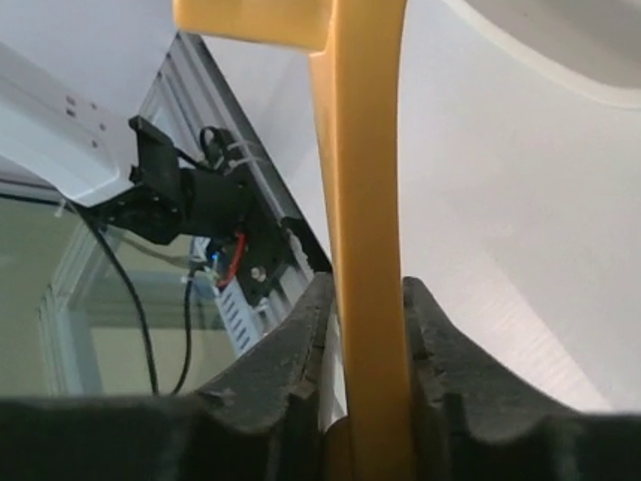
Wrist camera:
The depth of pixel (287, 177) is 0.541m.
Checking pixel (408, 187) against pixel (434, 363), the farther from the camera turns out to be pixel (408, 187).
The image puts pixel (425, 372) at a depth of 0.090m.
The range from the camera to pixel (480, 410) is 0.074m.
